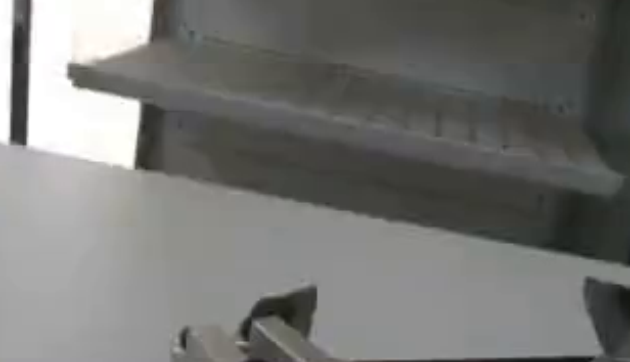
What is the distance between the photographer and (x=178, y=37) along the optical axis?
1470 mm

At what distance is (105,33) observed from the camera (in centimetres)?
179.0

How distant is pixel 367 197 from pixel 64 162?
0.955 meters

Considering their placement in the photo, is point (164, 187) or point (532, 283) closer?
point (532, 283)

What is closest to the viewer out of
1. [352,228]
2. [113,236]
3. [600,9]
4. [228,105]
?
[113,236]

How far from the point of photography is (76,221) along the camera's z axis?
49.0 cm

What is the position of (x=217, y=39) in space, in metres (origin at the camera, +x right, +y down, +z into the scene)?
(-0.199, -0.301, 1.493)

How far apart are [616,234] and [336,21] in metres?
0.715

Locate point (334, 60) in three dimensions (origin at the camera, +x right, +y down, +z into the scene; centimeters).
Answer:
(4.6, -25.7, 145.2)

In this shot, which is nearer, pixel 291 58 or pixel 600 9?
pixel 600 9

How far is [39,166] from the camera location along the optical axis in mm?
571

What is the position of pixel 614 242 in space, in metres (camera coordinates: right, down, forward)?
(0.505, 0.105, 1.081)

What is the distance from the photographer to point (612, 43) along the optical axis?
4.192 ft

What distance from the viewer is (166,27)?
151.1cm

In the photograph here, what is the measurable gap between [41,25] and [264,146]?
73.3 centimetres

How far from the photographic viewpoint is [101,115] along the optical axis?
182.7cm

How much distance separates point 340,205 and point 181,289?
1094 mm

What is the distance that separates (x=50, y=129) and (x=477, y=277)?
1600 mm

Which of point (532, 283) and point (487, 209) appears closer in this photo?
point (532, 283)

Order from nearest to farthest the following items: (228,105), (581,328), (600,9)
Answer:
(581,328) < (228,105) < (600,9)

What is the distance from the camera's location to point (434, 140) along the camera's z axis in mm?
1068

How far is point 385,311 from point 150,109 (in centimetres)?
120.1

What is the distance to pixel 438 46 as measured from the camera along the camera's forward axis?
4.560ft
